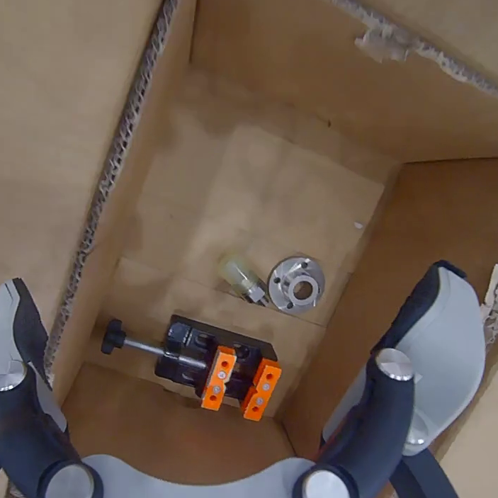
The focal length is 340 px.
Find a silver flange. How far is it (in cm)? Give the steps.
Pixel: (297, 280)
Edges: (296, 256), (296, 313)
Apparent span = 313 - 256 = 57 px
Real span ≈ 5.8 cm
Depth = focal length · real span / apparent span = 340 · 5.8 / 57 = 34.6 cm
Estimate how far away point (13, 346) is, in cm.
9.2
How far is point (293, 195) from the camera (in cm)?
31.5
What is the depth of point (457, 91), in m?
0.171
